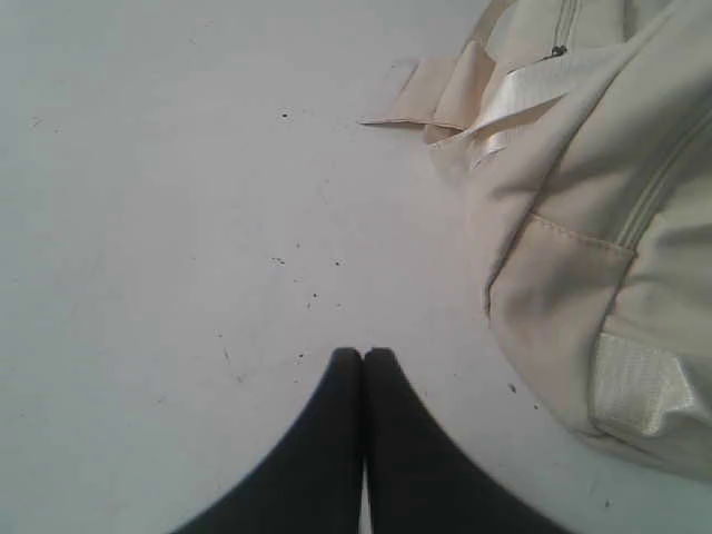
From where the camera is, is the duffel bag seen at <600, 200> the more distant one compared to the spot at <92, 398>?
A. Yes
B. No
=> B
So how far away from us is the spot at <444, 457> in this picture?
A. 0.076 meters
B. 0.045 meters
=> A
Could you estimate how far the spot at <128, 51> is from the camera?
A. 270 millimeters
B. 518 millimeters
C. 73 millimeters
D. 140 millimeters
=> B
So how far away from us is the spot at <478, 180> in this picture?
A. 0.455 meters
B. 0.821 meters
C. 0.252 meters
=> C
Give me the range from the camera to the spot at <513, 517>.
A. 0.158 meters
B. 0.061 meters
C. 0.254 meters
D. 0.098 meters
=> B
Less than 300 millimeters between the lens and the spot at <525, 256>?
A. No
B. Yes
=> B
